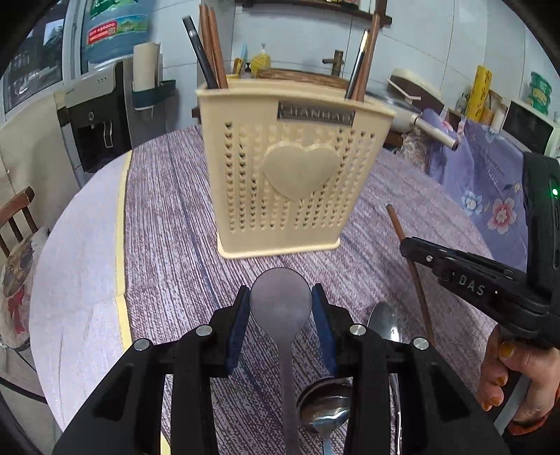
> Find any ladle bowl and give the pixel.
x=326, y=410
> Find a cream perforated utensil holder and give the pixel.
x=291, y=182
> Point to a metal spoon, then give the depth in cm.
x=282, y=305, 11.4 centimeters
